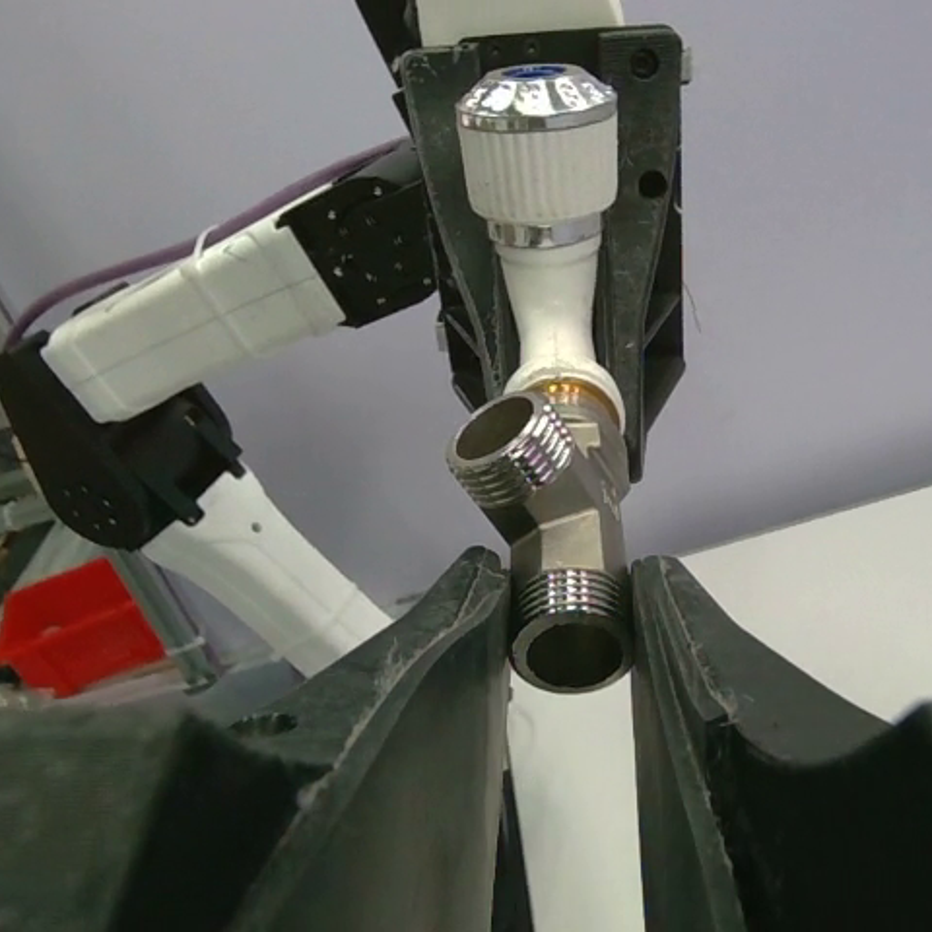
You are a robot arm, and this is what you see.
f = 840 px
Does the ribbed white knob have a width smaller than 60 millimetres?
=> yes
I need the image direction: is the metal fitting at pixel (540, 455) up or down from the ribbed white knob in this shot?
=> down
